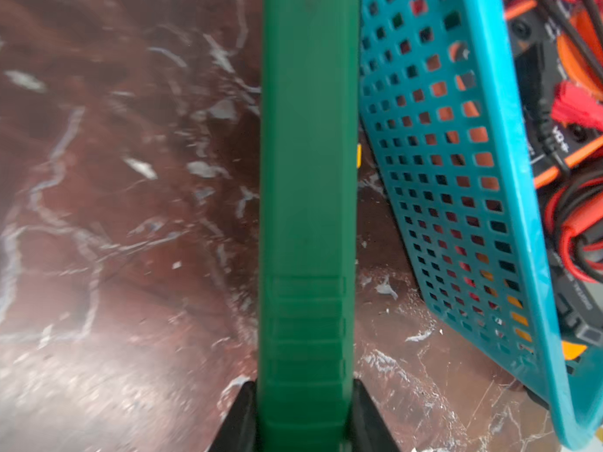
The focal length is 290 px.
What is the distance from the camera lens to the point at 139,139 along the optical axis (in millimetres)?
138

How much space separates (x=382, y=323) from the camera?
0.229 m

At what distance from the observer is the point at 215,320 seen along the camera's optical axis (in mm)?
163

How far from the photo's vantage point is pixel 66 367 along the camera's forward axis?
13.0 centimetres

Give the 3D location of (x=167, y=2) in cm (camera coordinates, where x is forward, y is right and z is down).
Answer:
(14.0, -6.4, -9.9)

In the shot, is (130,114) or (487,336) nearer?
(130,114)

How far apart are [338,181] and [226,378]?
0.463 ft

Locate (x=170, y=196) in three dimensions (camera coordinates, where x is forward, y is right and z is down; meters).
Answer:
(0.147, -0.066, -0.014)

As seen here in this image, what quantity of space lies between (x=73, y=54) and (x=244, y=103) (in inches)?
2.99

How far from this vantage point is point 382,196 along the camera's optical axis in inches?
8.61

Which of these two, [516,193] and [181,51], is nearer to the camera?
[516,193]

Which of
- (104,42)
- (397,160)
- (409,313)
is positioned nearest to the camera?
(104,42)

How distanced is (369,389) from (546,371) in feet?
0.397

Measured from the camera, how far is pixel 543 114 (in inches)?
4.91

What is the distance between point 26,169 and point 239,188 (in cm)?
9.0

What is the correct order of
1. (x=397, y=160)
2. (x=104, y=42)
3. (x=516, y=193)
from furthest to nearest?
(x=397, y=160), (x=104, y=42), (x=516, y=193)

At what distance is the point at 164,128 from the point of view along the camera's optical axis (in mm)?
143

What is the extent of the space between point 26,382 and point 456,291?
0.759 feet

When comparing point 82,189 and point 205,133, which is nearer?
point 82,189

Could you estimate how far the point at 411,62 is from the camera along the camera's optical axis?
136 millimetres

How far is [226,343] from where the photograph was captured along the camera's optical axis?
0.547 ft

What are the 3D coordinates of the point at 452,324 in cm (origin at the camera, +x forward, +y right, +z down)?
(22.0, 11.3, 6.9)
